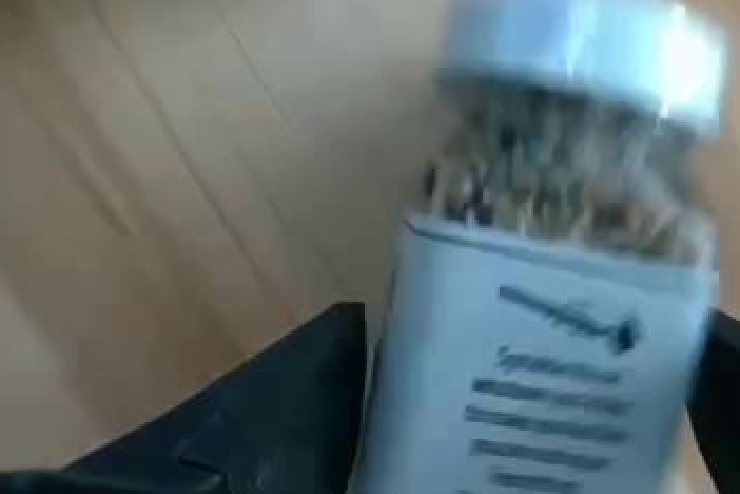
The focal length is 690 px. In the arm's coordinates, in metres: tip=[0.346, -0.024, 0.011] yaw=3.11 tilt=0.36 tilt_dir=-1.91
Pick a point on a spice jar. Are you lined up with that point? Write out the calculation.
Spice jar: pixel (555, 281)
Going straight down, the gripper lands at: (528, 331)
Error right in the image ≈ -0.002 m
Error up in the image ≈ 0.011 m
Image right, in the arm's axes = (cos(yaw), sin(yaw)) = (cos(3.11), sin(3.11)) = (-1.000, 0.032)
Image up, in the arm's axes = (-sin(yaw), cos(yaw)) = (-0.032, -1.000)
Move = error right × image right + error up × image up = -0.002 × (-1.000, 0.032) + 0.011 × (-0.032, -1.000) = (0.002, -0.011) m
Target = tip + move = (0.346, -0.024) + (0.002, -0.011) = (0.348, -0.035) m
Length of the move = √(0.002² + (-0.011)²) = 0.011 m
Lined up (within 0.02 m)? 0.011 < 0.02, so yes
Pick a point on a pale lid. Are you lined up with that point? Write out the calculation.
Pale lid: pixel (614, 45)
Going straight down, the gripper lands at: (528, 331)
Error right in the image ≈ 0.007 m
Error up in the image ≈ 0.041 m
Image right, in the arm's axes = (cos(yaw), sin(yaw)) = (cos(3.11), sin(3.11)) = (-1.000, 0.032)
Image up, in the arm's axes = (-sin(yaw), cos(yaw)) = (-0.032, -1.000)
Move = error right × image right + error up × image up = 0.007 × (-1.000, 0.032) + 0.041 × (-0.032, -1.000) = (-0.008, -0.041) m
Target = tip + move = (0.346, -0.024) + (-0.008, -0.041) = (0.338, -0.065) m
Length of the move = √((-0.008)² + (-0.041)²) = 0.042 m
Lined up (within 0.02 m)? 0.042 ≥ 0.02, so no
